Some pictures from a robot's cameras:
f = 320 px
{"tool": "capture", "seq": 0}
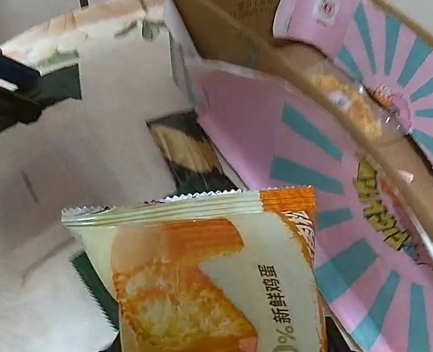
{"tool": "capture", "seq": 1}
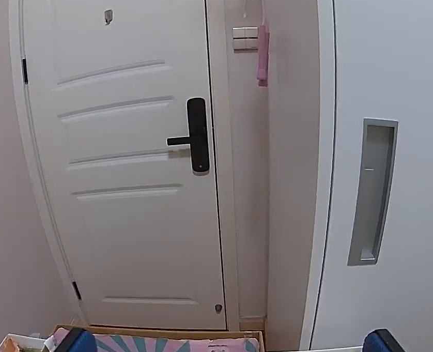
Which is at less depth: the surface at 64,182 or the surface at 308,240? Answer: the surface at 308,240
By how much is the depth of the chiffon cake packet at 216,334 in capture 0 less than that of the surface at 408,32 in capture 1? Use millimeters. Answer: 219 mm
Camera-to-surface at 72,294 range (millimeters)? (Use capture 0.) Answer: ~170 mm
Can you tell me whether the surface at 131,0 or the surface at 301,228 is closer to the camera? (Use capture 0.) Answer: the surface at 301,228
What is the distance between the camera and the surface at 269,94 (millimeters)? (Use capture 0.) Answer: ~153 mm
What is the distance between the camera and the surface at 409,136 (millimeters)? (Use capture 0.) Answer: ~257 mm
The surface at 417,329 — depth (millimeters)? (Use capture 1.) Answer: ~428 mm
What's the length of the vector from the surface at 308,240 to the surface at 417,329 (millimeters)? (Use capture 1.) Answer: ~286 mm
